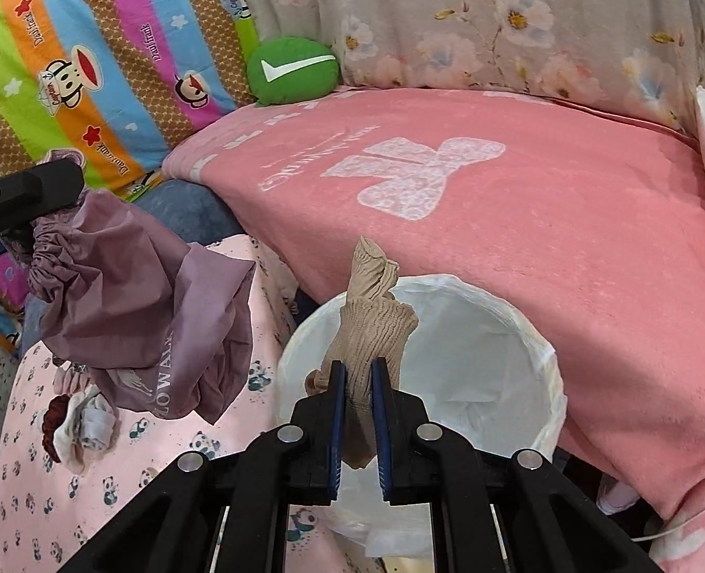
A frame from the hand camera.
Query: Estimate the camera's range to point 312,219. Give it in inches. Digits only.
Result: 17.2
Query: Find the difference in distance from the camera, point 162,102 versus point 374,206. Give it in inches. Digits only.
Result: 16.4
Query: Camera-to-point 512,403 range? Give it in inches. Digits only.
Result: 10.8
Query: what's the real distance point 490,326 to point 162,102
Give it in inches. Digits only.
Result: 44.5
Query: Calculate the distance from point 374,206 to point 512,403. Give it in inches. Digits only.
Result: 10.9
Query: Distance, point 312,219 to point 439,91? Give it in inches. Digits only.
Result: 25.6
